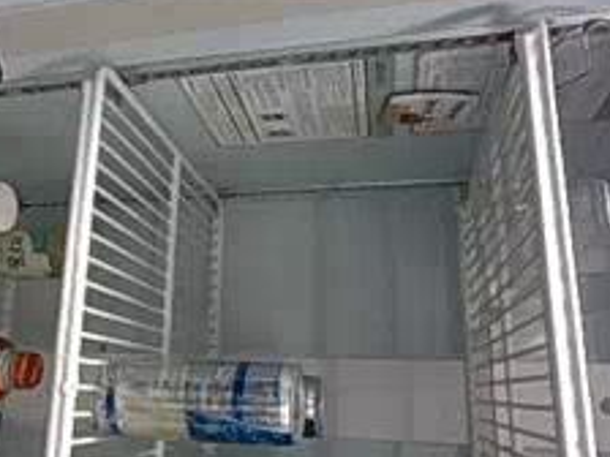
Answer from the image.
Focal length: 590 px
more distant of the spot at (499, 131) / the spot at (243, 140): The spot at (243, 140).
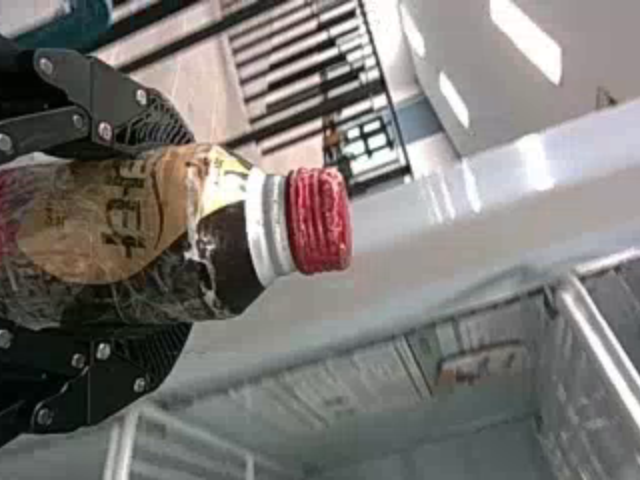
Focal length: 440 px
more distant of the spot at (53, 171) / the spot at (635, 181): The spot at (635, 181).
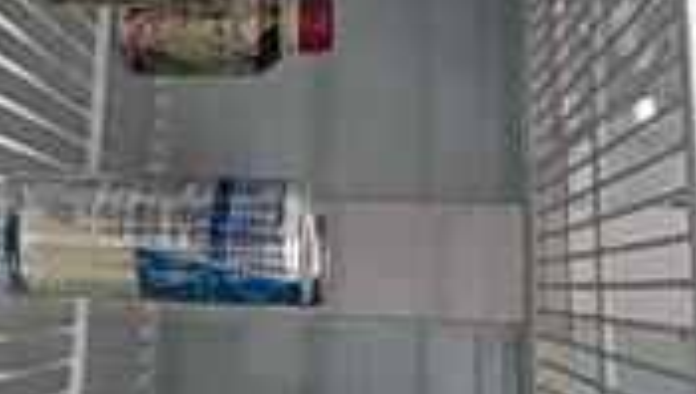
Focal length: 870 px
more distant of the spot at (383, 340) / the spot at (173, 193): The spot at (383, 340).
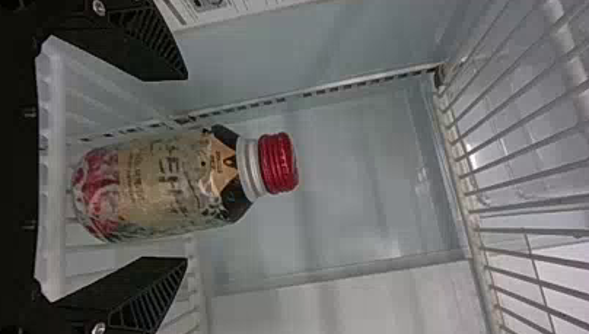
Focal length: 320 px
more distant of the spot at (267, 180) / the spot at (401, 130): The spot at (401, 130).
